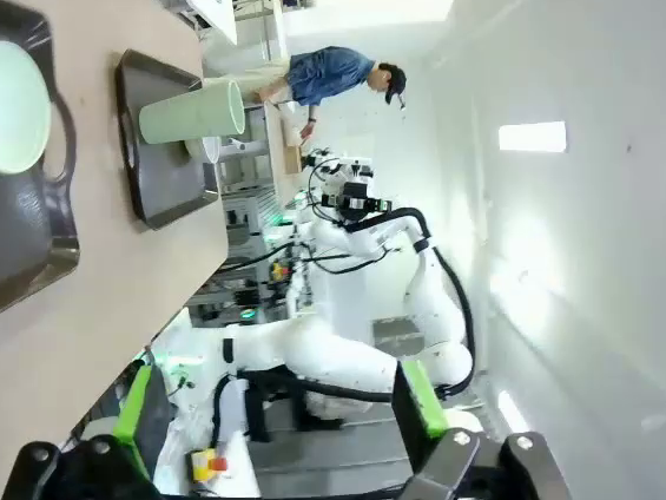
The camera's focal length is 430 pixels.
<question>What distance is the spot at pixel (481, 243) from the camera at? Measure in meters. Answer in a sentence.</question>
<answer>The depth is 4.08 m.</answer>
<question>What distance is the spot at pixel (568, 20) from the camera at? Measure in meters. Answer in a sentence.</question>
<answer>The depth is 2.13 m.</answer>
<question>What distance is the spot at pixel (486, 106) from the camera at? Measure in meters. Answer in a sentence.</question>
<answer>The depth is 3.61 m.</answer>
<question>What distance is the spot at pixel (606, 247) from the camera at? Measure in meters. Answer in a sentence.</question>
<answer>The depth is 2.15 m.</answer>
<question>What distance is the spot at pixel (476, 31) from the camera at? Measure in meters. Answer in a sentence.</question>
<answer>The depth is 3.47 m.</answer>
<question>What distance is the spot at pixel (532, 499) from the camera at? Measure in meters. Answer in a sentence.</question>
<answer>The depth is 0.08 m.</answer>
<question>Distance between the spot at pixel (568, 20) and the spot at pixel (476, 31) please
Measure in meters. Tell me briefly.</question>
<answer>About 1.47 m apart.</answer>
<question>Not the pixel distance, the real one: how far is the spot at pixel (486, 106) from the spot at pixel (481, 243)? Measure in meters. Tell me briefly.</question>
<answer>About 1.33 m apart.</answer>
